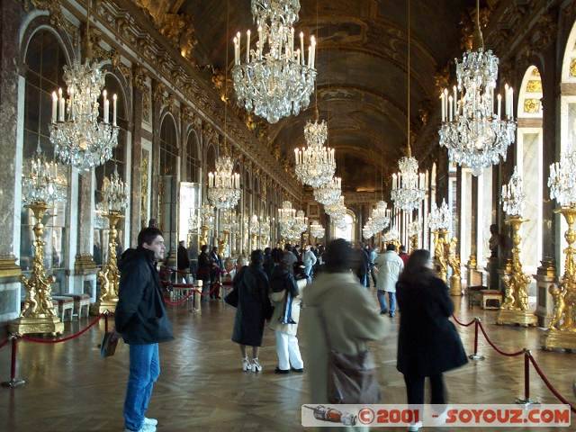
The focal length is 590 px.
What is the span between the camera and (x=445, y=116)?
8359 millimetres

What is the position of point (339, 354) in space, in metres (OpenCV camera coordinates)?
(0.27, 0.73, 3.12)

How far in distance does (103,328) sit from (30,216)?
7.21ft

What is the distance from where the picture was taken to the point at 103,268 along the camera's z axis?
37.8ft

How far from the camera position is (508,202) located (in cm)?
1070

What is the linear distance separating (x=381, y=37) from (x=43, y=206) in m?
16.7

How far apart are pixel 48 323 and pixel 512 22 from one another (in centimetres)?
1068

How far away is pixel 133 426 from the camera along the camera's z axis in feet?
14.2

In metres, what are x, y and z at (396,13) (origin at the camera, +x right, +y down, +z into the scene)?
(3.57, -6.69, 19.56)

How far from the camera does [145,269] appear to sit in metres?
4.30

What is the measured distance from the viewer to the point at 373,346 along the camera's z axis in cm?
838

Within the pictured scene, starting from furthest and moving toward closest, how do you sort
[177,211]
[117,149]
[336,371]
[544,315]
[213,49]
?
[213,49] > [177,211] > [117,149] > [544,315] > [336,371]

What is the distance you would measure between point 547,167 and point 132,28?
30.2ft

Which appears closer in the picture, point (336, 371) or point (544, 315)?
point (336, 371)

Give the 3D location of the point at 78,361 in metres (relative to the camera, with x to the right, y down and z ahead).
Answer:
(-2.48, 1.72, 7.03)

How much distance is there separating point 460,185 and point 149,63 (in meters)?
9.77

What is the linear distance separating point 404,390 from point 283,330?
4.62 ft

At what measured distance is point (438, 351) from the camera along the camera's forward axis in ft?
14.3

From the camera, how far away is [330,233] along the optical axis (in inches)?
2082

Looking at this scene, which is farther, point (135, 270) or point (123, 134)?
point (123, 134)

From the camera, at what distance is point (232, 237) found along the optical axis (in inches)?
953

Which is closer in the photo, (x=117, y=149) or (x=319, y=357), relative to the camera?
(x=319, y=357)

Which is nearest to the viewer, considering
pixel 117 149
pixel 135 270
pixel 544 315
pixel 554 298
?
pixel 135 270
